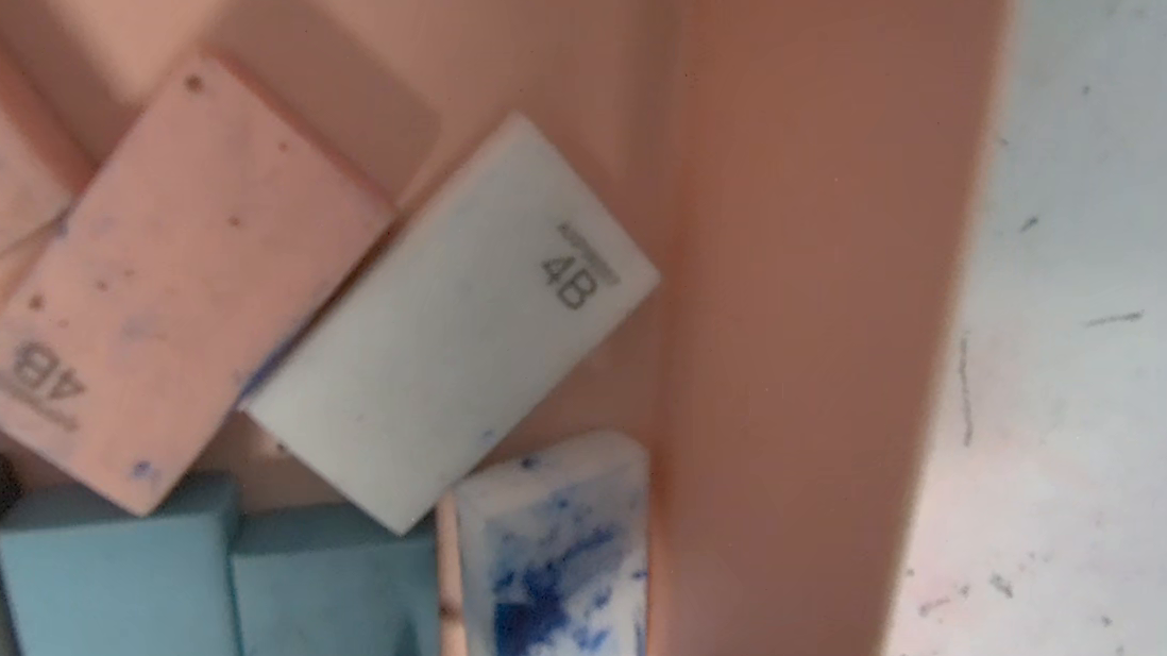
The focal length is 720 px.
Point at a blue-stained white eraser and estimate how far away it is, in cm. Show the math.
Location: (550, 517)
Opposite edges: (466, 629), (646, 616)
Size in pixels = sqrt((646 - 466)^2 + (629 - 616)^2) = 180 px
Real size ≈ 2.4 cm
Depth = focal length * real size / size in pixels = 720 * 2.4 / 180 = 9.6 cm
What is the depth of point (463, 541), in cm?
9.2
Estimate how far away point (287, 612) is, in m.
0.088
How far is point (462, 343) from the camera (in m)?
0.083
